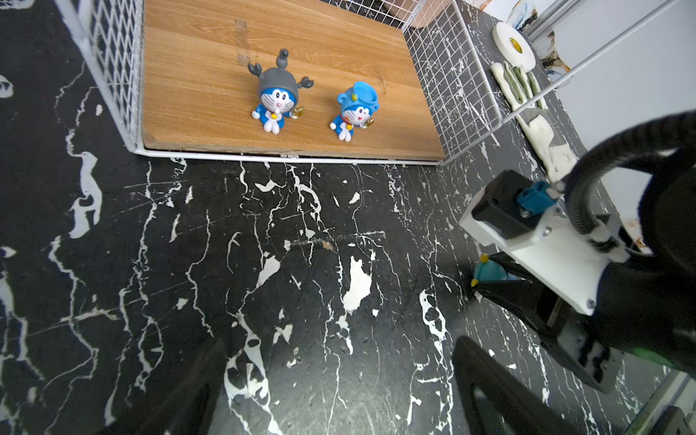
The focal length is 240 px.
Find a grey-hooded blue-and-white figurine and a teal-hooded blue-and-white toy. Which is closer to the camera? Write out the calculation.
Grey-hooded blue-and-white figurine: pixel (279, 88), depth ≈ 16.8 cm
Teal-hooded blue-and-white toy: pixel (359, 103), depth ≈ 19.5 cm
Compare the depths: 16.8 < 19.5
Closer to the camera: grey-hooded blue-and-white figurine
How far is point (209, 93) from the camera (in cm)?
18.7
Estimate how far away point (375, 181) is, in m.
0.248
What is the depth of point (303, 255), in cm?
19.2
